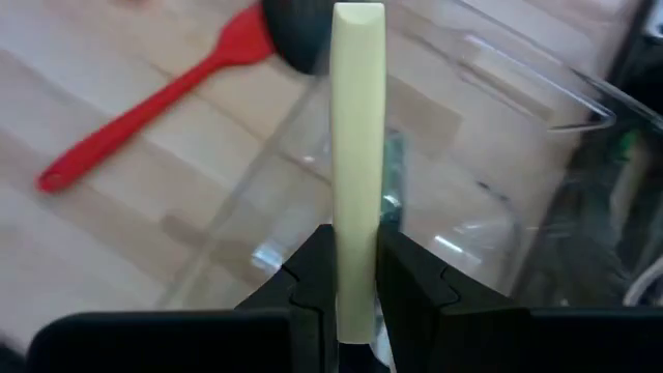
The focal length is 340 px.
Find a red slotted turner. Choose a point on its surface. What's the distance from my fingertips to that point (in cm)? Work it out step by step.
Where the fingertips would meet: at (362, 244), depth ≈ 10.9 cm
Red slotted turner: at (244, 48), depth ≈ 25.2 cm
Ahead = object depth − fingertip depth = 25.2 − 10.9 = 14.3 cm
Right of the fingertips ≈ -7.4 cm
Down from the fingertips ≈ -12.2 cm
Distance = √(ahead² + right² + down²) = √(14.3² + (-7.4)² + (-12.2)²) = 20.2 cm
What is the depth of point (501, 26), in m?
0.275
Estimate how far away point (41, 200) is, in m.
0.228
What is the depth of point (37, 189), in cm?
22.9
